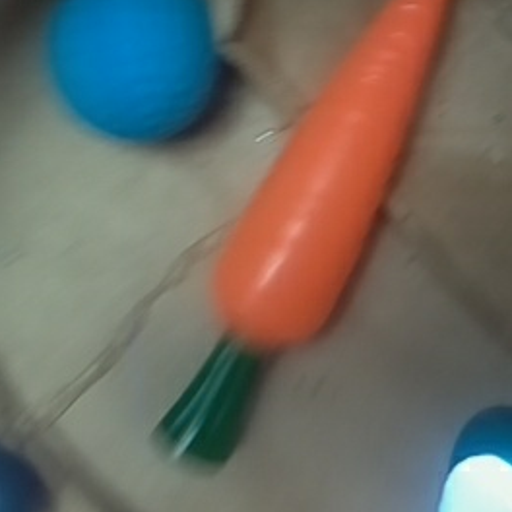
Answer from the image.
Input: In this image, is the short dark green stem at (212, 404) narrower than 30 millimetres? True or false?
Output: True.
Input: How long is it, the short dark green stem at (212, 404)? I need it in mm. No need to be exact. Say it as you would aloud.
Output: Thirty-one millimetres.
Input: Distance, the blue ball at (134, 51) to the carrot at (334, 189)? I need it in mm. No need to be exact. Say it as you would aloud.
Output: Fifty-one millimetres.
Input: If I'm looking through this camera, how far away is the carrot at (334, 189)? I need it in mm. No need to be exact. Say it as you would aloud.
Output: One hundred thirty-nine millimetres.
